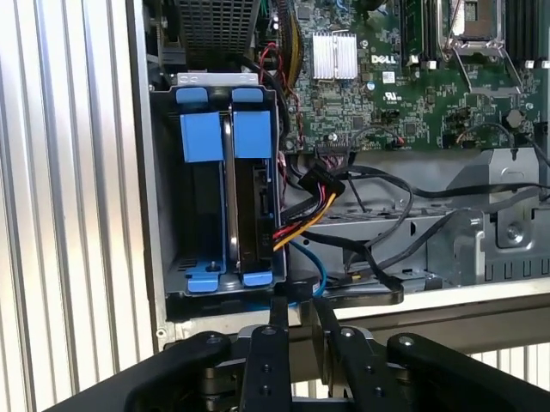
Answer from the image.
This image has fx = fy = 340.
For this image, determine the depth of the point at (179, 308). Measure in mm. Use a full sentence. The point at (179, 308) appears at a camera distance of 186 mm.
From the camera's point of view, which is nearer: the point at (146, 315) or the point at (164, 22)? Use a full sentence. When the point at (146, 315) and the point at (164, 22) are compared by distance to the camera, the closer is the point at (164, 22).
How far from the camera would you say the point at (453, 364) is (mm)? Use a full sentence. The photo places the point at (453, 364) at a depth of 97 mm.
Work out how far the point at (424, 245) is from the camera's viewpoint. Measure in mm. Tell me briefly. The point at (424, 245) sits 275 mm from the camera.
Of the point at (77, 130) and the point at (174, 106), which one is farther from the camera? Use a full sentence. In this photo, of the point at (174, 106) and the point at (77, 130), the more distant one is the point at (77, 130).
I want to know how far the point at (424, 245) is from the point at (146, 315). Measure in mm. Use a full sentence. From the point at (424, 245) to the point at (146, 315) it is 272 mm.
